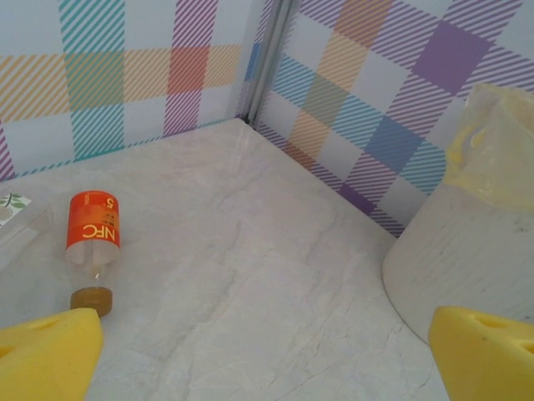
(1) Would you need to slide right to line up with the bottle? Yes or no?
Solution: no
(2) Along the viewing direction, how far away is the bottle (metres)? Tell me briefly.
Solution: Depth: 0.373 meters.
